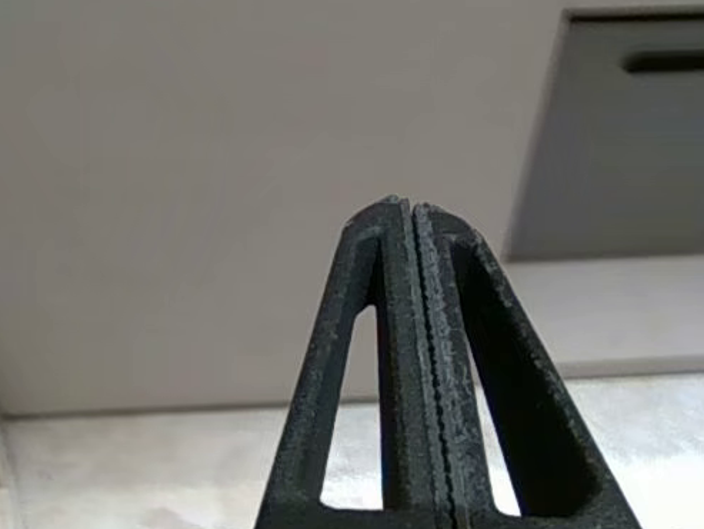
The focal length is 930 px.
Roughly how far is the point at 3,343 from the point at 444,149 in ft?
1.162

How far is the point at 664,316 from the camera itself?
34.06 inches

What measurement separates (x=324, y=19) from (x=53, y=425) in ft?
1.651

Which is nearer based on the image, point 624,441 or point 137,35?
point 137,35

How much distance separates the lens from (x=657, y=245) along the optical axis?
879 millimetres

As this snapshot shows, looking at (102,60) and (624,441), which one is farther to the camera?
(624,441)

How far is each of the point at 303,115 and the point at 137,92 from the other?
93 millimetres

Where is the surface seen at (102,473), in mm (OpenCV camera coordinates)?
(-217, 181, 797)

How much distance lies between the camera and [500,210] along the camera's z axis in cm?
62.1

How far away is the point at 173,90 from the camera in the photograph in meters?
0.498

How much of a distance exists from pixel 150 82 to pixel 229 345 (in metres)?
0.272

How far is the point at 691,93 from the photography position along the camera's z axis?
70.4cm

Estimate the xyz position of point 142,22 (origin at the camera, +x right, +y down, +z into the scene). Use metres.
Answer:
(-0.104, -0.120, 0.459)

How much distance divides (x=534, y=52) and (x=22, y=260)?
346 mm

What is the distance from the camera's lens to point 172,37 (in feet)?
1.540

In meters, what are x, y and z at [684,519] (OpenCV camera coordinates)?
(0.281, 0.215, 0.786)

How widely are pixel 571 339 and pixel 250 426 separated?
0.301 m

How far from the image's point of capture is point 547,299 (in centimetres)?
87.2

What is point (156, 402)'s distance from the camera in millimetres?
775

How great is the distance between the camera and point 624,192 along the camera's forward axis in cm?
80.3
